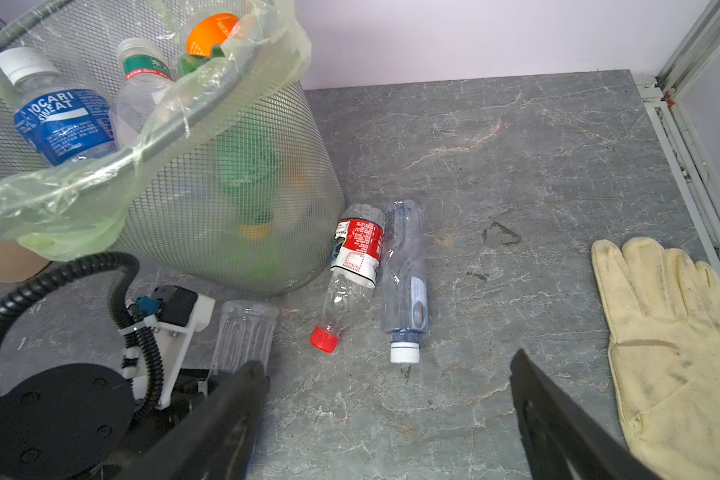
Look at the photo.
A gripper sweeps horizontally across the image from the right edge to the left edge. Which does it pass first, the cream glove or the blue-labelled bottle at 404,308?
the cream glove

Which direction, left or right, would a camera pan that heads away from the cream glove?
left

